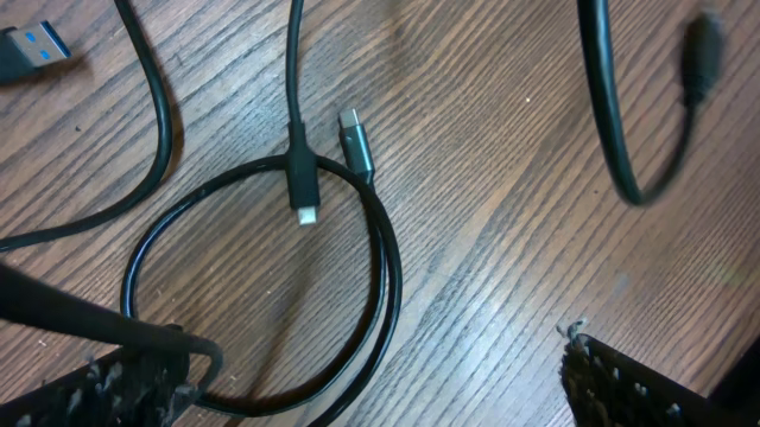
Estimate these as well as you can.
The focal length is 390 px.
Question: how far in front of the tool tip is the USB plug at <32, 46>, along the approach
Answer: Roughly 78mm

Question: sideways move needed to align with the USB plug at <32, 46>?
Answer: 124mm left

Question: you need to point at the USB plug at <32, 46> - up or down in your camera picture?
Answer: Up

